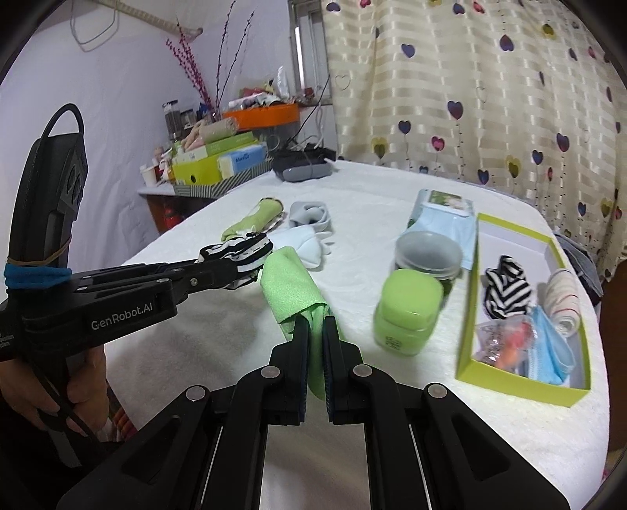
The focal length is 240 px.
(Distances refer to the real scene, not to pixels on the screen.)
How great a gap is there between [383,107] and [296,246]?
2.088 feet

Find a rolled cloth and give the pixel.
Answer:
(562,298)

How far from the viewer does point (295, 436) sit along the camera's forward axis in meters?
0.14

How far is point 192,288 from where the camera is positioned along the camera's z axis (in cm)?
13.5

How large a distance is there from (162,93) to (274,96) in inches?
24.47

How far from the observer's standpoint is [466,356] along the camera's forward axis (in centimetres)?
15.3

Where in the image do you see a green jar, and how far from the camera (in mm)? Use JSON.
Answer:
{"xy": [408, 310], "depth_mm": 160}

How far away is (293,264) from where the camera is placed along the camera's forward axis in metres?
0.14

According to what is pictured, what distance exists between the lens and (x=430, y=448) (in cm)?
4.9

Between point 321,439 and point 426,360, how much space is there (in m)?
0.11

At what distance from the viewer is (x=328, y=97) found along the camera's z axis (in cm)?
77.9

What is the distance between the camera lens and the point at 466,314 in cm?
20.9

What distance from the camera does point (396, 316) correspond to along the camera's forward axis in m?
0.17

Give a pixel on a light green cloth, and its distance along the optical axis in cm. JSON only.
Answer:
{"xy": [292, 283], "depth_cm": 12.8}

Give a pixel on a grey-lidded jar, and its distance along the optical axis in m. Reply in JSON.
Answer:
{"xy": [427, 251], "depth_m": 0.209}

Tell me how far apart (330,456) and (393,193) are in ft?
1.52

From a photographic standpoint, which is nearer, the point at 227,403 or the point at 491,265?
the point at 227,403

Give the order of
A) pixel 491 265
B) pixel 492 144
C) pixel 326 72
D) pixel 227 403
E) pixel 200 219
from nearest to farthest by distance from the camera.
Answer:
pixel 227 403, pixel 491 265, pixel 200 219, pixel 492 144, pixel 326 72

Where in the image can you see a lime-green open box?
(510, 379)

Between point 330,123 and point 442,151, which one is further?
point 330,123

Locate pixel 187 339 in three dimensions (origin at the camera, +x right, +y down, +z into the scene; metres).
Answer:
(-0.130, 0.079, 0.220)

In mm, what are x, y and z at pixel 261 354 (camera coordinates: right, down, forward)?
(-46, 82, 204)
